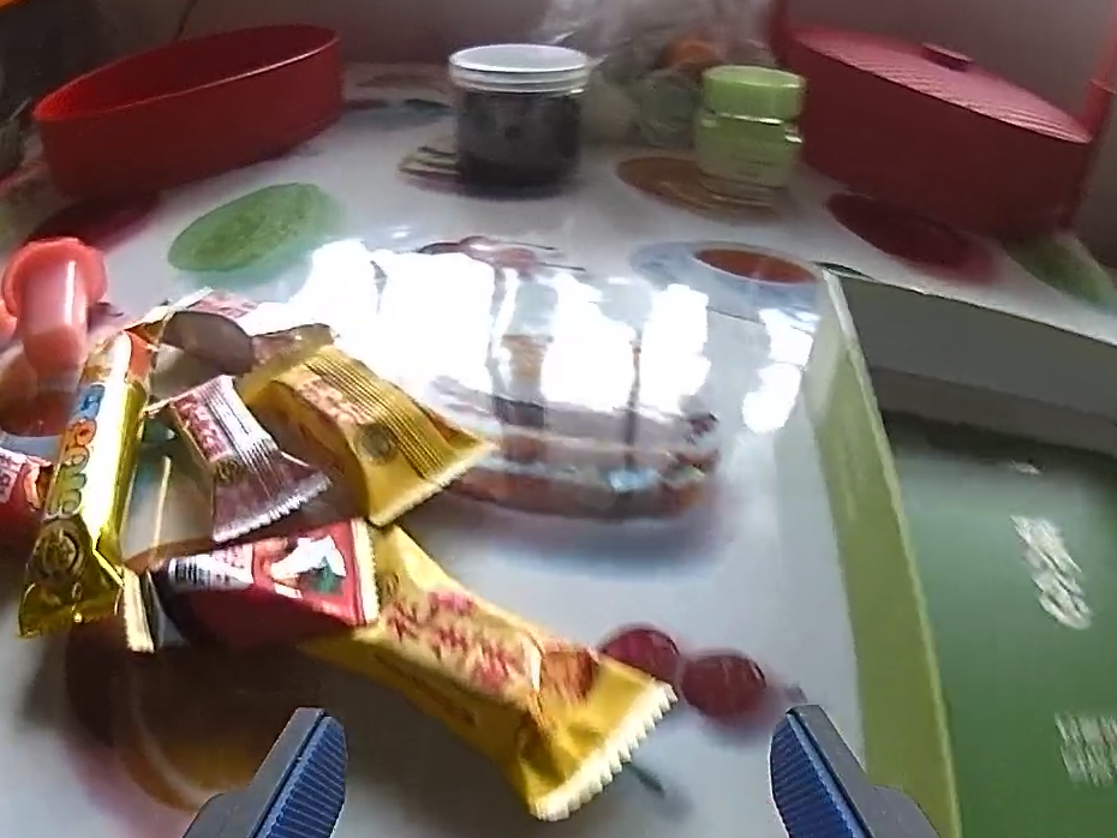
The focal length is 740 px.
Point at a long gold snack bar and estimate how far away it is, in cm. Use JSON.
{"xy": [77, 572], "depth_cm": 15.5}
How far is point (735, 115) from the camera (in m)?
0.318
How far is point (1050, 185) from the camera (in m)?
0.332
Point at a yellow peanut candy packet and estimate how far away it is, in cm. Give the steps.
Position in the image: (557, 713)
Opposite edges: (378, 612), (622, 764)
Size in the image = sqrt((622 - 378)^2 + (764 - 612)^2) = 287 px
True size ≈ 5.9 cm
Depth = focal length * true size / size in the image = 740 * 5.9 / 287 = 15.2 cm
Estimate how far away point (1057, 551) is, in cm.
18.9
